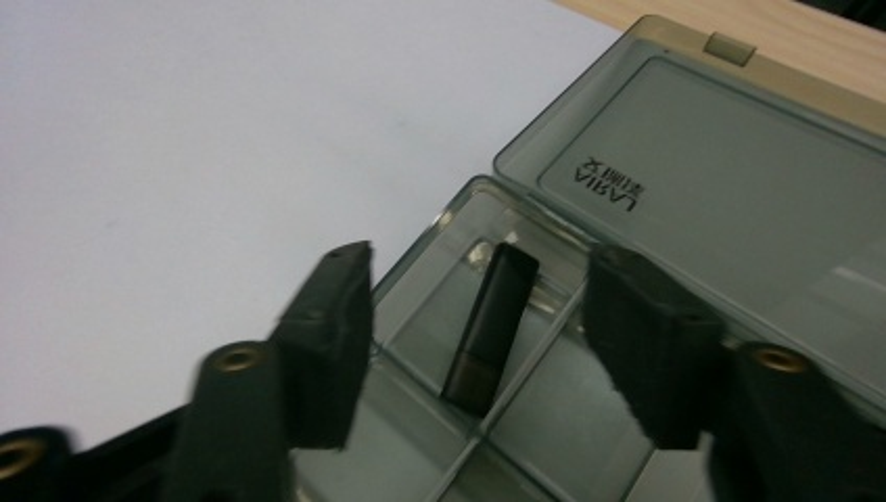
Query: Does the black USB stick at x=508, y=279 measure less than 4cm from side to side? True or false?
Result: True
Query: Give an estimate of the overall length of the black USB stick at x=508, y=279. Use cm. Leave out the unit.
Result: 6.0
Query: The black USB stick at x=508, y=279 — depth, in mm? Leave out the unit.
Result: 167
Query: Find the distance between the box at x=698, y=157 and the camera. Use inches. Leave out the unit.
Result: 7.2
